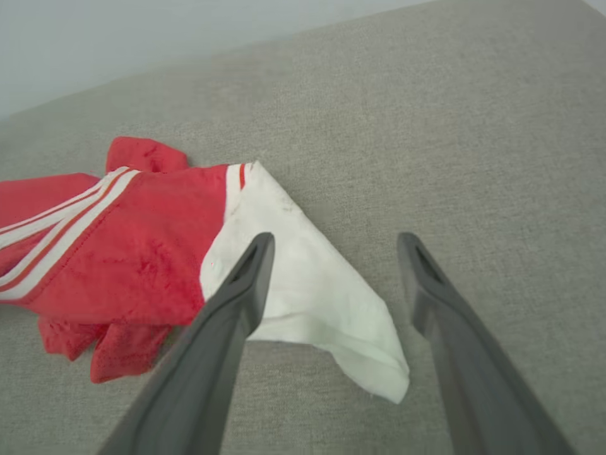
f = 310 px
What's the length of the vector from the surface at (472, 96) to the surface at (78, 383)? Approx. 34.8 centimeters.
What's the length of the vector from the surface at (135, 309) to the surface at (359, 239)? Approx. 13.4 centimeters.
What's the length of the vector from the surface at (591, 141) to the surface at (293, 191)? Approx. 21.2 centimeters.
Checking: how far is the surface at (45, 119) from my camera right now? Approx. 41.1 centimeters.
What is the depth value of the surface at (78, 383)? Approx. 20.4 centimeters.
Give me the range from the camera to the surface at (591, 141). Approx. 19.0 centimeters.
